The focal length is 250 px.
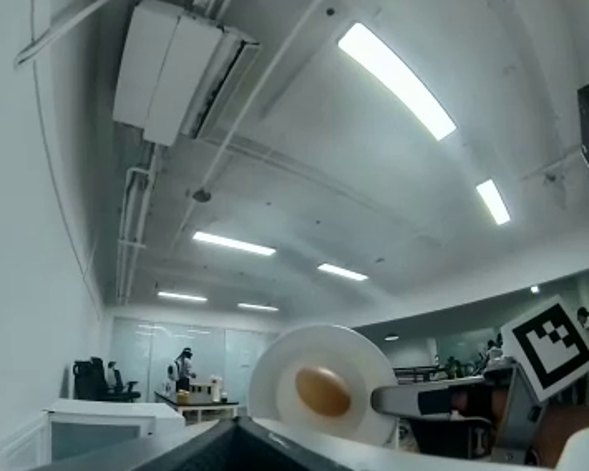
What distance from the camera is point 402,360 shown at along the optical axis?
574.1cm

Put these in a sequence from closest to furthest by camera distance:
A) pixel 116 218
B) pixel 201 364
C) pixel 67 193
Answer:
pixel 67 193 < pixel 116 218 < pixel 201 364

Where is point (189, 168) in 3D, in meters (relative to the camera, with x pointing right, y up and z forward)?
(-1.272, 0.901, 3.036)

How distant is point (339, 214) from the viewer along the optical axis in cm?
409.3

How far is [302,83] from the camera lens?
2.18 meters

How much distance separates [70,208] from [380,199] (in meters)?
3.60

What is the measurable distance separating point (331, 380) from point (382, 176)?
10.904 feet

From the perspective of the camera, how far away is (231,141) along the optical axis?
2462 millimetres

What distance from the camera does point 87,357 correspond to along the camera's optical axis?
104.72 inches

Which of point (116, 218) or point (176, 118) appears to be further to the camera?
point (116, 218)

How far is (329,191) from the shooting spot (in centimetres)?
333.3

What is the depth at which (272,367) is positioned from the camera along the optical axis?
9.36 inches

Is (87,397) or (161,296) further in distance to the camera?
(161,296)

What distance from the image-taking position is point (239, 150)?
8.663 ft

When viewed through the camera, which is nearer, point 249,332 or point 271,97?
point 271,97

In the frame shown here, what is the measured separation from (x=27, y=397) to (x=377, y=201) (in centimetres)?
419.7

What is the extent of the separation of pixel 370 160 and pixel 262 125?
128.4 cm

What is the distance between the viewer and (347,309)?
6.25 m

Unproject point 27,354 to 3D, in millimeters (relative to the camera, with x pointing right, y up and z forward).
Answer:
(-1411, -561, 747)

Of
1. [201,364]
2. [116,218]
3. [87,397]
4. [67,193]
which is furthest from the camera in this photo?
[201,364]

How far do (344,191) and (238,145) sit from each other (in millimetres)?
1498

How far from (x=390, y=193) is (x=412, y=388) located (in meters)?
3.63

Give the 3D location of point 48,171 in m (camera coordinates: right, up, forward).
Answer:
(-1.225, 0.428, 0.941)
